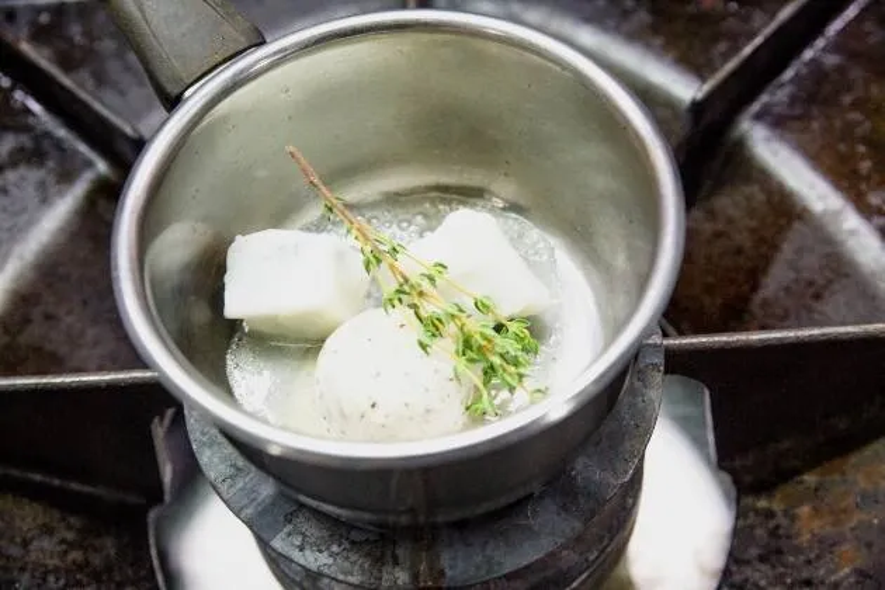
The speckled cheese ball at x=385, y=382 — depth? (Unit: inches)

I'd estimate 16.5 inches.

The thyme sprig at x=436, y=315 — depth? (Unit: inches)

I'd estimate 16.7 inches.

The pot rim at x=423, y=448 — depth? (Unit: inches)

I'd estimate 14.7 inches.

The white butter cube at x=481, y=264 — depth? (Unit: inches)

I'd estimate 17.9 inches.

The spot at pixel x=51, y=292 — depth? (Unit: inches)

I'd estimate 21.8 inches.

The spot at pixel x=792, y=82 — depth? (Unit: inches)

I'd estimate 23.1 inches.

